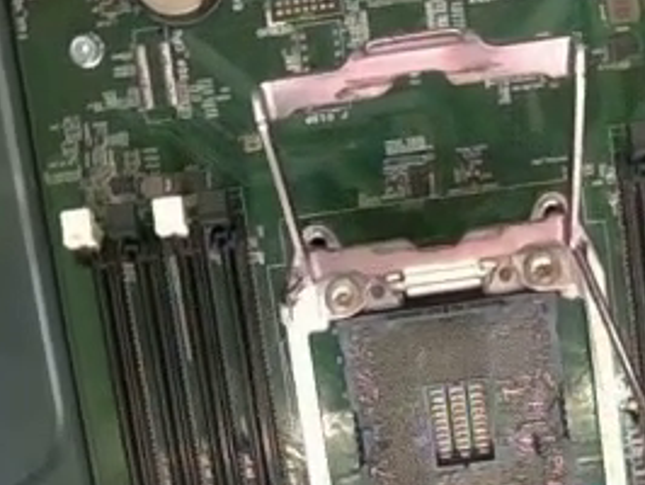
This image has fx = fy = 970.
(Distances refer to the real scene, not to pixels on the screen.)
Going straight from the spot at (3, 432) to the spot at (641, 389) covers 0.14 m.
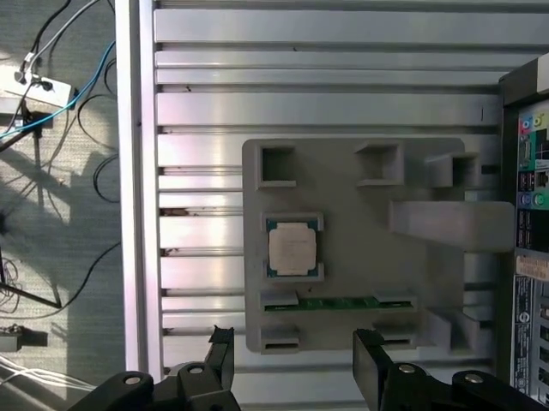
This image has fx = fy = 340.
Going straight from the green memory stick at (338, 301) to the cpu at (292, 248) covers 0.07 m.
